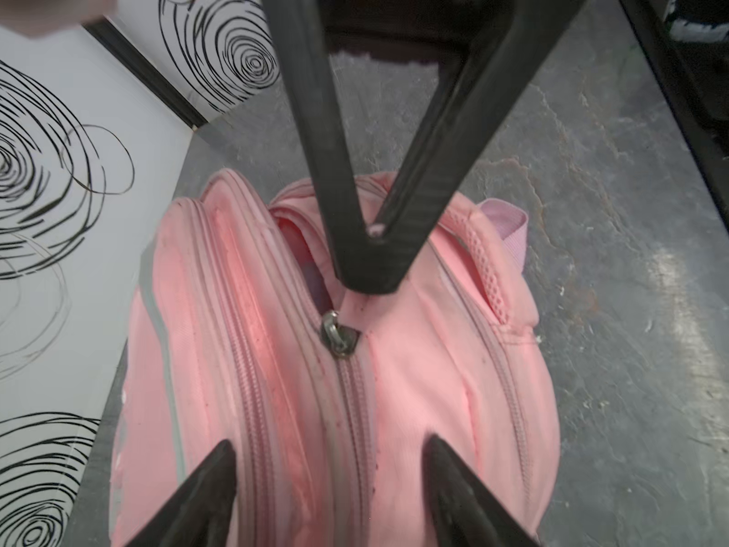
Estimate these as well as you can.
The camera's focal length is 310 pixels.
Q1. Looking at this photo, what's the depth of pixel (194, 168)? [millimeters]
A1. 601 millimeters

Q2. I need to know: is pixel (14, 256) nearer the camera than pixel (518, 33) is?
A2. no

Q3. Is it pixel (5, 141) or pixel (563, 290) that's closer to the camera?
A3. pixel (563, 290)

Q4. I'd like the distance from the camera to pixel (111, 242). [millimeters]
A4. 517 millimeters

